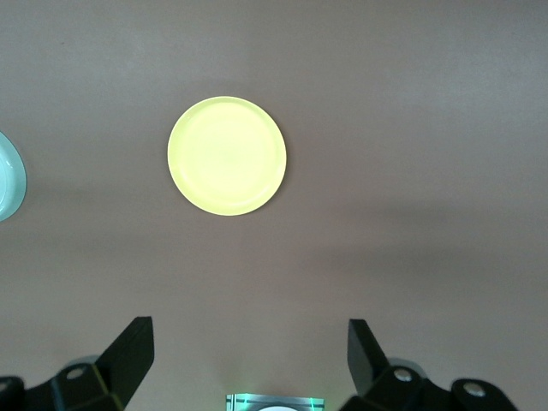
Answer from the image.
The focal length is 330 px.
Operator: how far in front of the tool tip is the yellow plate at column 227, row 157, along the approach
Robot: 15.0 in
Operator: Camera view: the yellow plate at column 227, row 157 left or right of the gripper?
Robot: left
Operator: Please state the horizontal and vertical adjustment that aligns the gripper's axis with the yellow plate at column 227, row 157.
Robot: left by 2.5 in, up by 3.7 in
